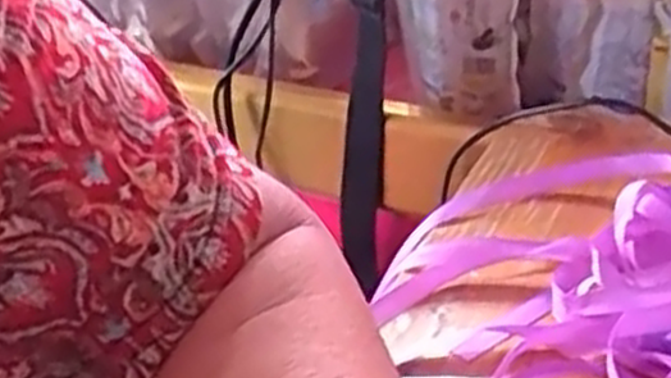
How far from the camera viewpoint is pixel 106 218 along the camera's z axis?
0.24 metres

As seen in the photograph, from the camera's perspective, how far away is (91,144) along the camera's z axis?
0.24 metres

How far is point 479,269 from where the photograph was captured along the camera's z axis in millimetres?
391

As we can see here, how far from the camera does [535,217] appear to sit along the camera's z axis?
1.419ft

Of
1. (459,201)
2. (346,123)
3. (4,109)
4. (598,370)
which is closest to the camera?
(4,109)

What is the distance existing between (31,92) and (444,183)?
381 mm

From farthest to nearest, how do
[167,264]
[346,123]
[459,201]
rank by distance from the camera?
1. [346,123]
2. [459,201]
3. [167,264]

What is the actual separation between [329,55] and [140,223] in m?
0.41

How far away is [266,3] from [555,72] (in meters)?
0.18

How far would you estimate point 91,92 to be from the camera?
240 millimetres

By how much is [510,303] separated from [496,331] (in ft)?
0.08

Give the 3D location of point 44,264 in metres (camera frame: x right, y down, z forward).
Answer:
(-0.067, 0.017, 0.236)

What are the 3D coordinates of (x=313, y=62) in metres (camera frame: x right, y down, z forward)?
(-0.015, -0.084, 0.659)

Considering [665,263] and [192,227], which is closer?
[192,227]

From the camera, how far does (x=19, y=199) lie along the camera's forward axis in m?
0.23

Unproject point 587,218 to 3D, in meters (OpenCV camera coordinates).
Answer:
(0.109, 0.013, 0.426)

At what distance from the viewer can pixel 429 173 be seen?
586 mm

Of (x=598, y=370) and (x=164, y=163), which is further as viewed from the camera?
(x=598, y=370)

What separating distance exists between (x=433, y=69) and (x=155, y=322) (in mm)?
393

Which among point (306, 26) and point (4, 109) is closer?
point (4, 109)

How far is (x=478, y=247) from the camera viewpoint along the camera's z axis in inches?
15.95

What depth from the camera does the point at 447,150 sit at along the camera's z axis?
577 mm

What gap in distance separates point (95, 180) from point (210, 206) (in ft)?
0.12
